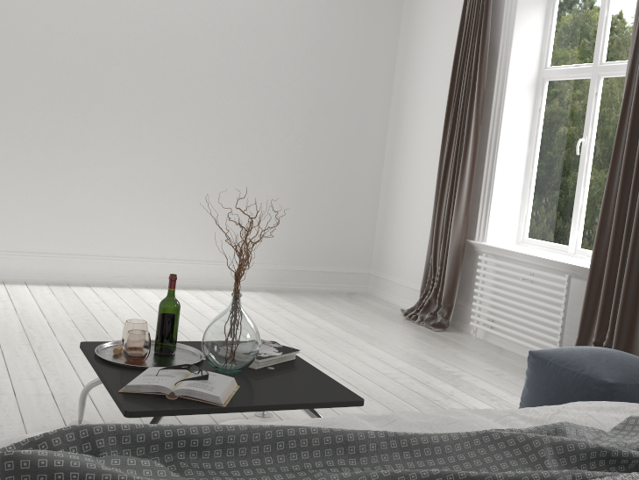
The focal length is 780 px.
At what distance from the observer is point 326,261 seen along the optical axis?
6821 millimetres

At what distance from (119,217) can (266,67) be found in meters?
1.67

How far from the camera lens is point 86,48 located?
572 cm

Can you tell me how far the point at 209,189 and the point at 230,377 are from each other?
373 centimetres

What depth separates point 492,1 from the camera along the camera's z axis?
5.67 m

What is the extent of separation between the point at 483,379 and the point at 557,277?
0.85 m

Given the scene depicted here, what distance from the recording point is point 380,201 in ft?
22.8

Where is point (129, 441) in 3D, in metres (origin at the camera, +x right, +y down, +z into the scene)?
(-0.31, 0.33, 1.30)

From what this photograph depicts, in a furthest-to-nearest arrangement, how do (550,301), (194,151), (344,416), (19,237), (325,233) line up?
(325,233), (194,151), (19,237), (550,301), (344,416)

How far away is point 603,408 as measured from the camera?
216 centimetres

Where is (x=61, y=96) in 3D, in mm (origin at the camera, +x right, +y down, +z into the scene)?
(-1862, -1043, 5691)

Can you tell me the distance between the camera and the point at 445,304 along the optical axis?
571cm

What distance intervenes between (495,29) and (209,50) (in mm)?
2223

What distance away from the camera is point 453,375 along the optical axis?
14.5 feet

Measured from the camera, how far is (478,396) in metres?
4.06

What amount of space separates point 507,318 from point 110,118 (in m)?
3.24

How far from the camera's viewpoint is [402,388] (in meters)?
4.05

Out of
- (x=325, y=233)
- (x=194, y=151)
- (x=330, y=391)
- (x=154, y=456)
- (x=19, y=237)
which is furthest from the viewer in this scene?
(x=325, y=233)

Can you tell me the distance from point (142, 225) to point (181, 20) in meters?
1.60

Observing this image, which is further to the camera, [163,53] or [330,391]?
[163,53]

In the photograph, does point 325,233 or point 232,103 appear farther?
point 325,233

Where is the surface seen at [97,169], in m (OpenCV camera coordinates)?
(-1.65, -0.53, 5.87)

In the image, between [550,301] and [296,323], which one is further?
[296,323]
